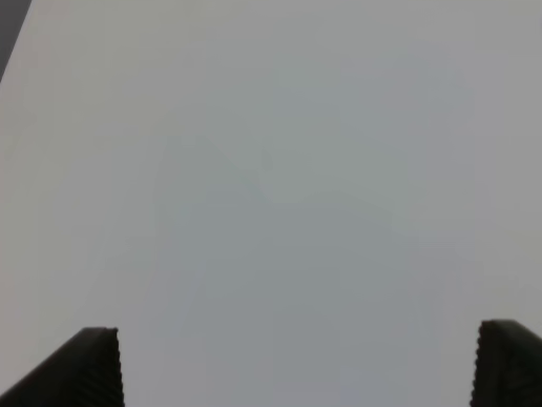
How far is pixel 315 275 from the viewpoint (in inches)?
15.38

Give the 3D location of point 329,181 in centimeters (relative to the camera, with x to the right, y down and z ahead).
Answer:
(3.9, -1.5, 42.5)

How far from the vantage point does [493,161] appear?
0.430m

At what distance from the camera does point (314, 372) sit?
0.360 meters

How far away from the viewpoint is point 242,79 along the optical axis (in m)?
0.473

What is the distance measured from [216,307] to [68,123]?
178mm

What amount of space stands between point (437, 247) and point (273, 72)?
179 mm

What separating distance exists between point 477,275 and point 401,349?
68 millimetres

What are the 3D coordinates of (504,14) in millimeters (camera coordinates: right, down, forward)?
(183, -149, 501)

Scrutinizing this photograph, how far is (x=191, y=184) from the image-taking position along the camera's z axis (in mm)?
426

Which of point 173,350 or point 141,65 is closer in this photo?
point 173,350

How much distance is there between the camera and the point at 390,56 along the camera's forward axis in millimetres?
481

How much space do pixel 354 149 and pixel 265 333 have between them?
143mm

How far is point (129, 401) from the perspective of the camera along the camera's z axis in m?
0.353

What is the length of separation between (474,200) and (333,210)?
91 millimetres

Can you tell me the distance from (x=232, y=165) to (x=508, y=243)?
0.603 feet

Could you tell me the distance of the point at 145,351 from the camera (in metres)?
0.368

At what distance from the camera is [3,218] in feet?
1.363

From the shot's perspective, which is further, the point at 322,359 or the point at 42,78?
the point at 42,78

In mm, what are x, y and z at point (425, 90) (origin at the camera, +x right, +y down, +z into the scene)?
(113, -82, 463)

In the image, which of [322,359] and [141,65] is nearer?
[322,359]
